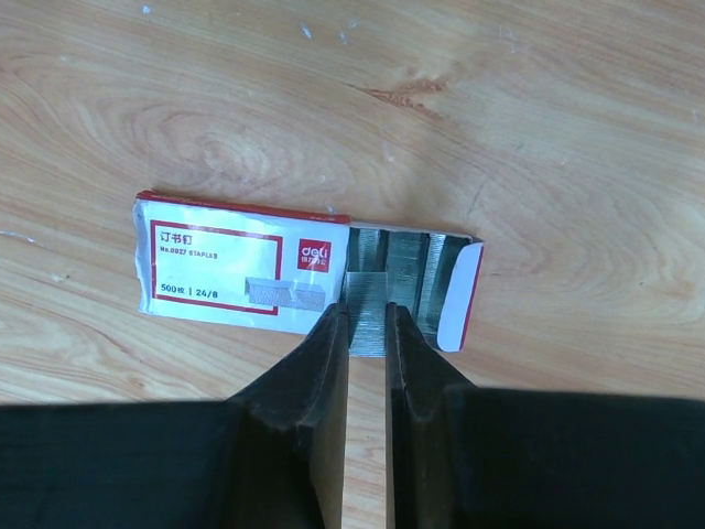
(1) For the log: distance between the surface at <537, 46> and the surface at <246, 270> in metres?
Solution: 0.111 m
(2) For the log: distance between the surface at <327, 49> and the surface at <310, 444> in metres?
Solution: 0.119 m
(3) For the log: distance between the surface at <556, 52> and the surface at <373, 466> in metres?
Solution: 0.158 m
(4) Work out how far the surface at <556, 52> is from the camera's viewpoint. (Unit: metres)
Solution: 0.137 m
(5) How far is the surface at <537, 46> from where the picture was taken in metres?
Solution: 0.137 m
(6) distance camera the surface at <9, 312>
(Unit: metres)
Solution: 0.176 m
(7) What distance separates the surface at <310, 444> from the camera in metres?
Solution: 0.062 m
